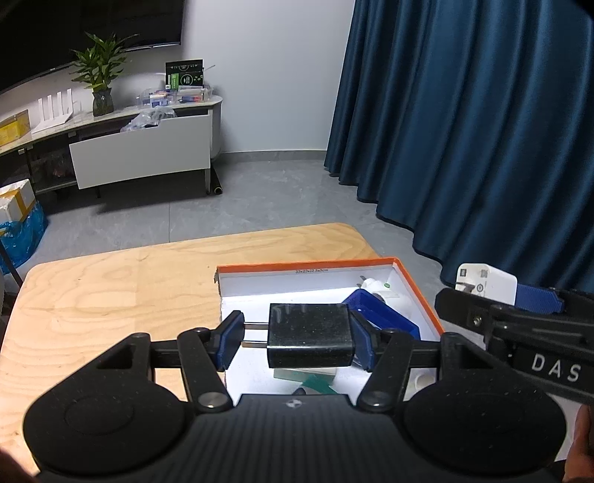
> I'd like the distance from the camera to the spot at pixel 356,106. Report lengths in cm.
123.0 centimeters.
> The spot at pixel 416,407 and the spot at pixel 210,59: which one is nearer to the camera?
The spot at pixel 416,407.
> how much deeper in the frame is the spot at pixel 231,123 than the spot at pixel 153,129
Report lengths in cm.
52.5 centimeters.
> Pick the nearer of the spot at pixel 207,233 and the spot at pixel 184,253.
The spot at pixel 184,253.
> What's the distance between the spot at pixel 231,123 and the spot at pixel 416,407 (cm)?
157.6 centimeters.
